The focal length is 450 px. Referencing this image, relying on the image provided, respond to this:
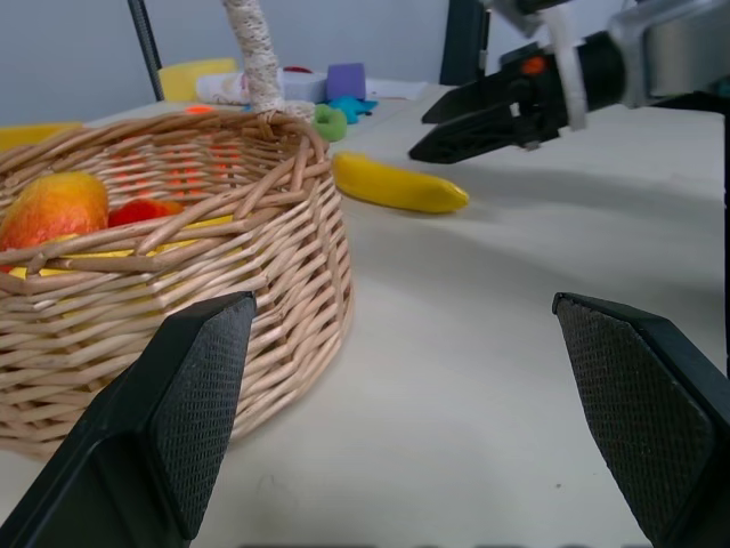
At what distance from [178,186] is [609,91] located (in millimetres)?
285

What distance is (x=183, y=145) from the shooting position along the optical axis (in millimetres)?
289

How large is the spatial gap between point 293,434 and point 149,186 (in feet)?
0.63

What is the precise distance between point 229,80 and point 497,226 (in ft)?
1.74

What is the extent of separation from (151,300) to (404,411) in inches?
4.64

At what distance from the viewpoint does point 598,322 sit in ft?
0.28

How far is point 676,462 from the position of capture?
0.06 m

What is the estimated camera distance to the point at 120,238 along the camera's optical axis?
0.14 metres

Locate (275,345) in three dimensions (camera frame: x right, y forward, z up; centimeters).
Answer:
(-3.6, 18.3, -2.8)

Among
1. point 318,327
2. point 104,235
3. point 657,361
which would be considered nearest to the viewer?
point 657,361

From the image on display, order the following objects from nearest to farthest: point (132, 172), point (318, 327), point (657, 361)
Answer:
point (657, 361), point (318, 327), point (132, 172)

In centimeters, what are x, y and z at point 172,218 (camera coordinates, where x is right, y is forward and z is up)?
(-6.2, 14.3, 1.9)

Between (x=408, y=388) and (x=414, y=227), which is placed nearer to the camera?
(x=408, y=388)

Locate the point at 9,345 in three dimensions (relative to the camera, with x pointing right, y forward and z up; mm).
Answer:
(-115, 143, -22)

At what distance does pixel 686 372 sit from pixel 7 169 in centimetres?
30.5

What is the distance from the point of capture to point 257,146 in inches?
10.76

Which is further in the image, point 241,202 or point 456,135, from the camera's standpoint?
point 456,135

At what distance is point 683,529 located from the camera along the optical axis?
0.06 meters

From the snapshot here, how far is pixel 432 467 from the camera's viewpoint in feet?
0.59

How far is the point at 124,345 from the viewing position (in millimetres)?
149

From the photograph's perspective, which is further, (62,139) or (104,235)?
(62,139)

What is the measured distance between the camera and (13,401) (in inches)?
6.25

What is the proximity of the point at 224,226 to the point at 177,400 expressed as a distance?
3.72 inches
